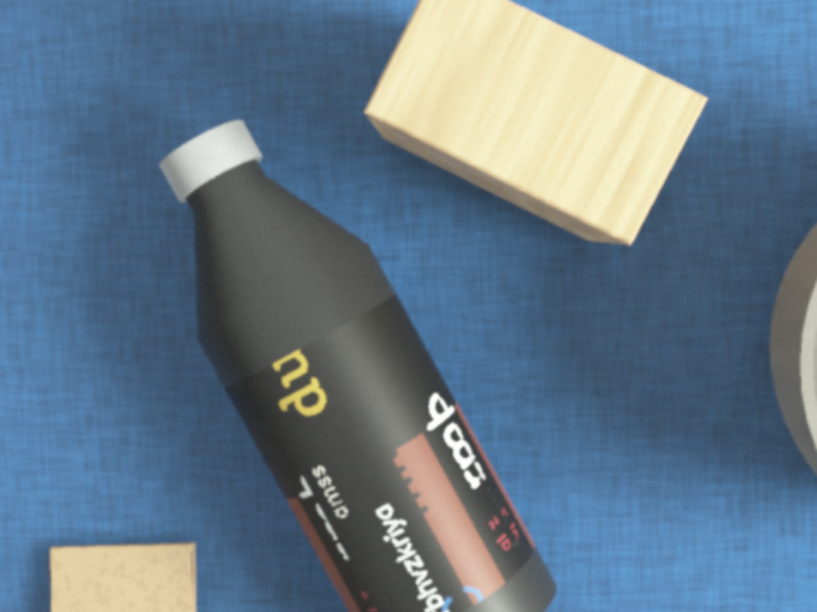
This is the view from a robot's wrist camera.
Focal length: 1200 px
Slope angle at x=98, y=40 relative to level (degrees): 0°
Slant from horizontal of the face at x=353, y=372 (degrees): 21°
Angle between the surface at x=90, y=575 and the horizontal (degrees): 10°
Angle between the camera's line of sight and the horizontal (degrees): 86°
